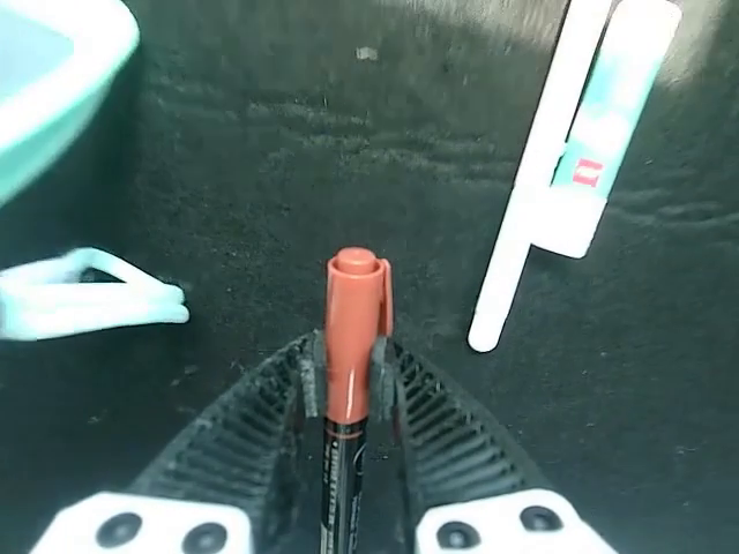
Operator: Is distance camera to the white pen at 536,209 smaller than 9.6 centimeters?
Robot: No.
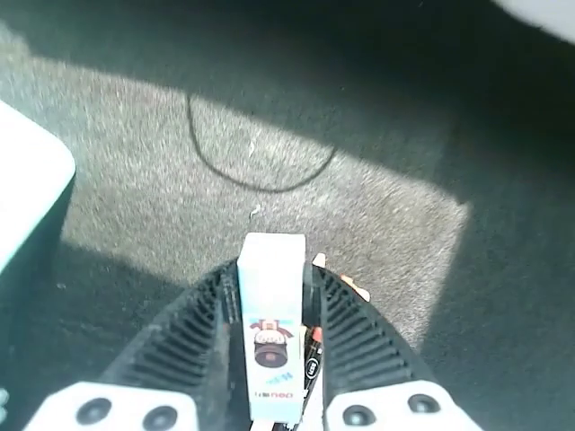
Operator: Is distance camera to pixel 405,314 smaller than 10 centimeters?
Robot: No.
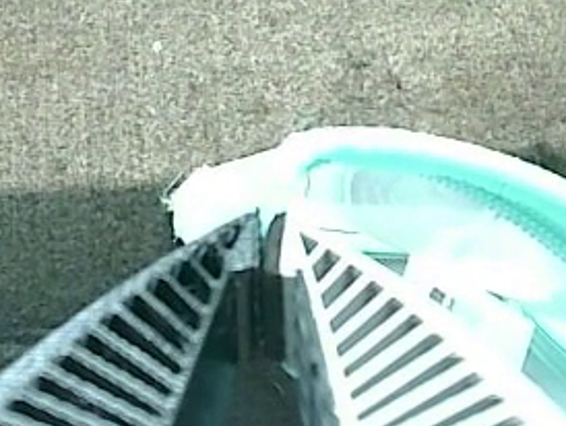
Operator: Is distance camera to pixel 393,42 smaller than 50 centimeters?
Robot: Yes.
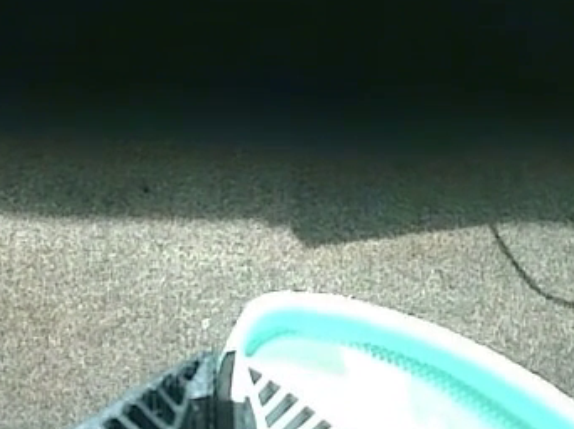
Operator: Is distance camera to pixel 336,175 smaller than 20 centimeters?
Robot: No.
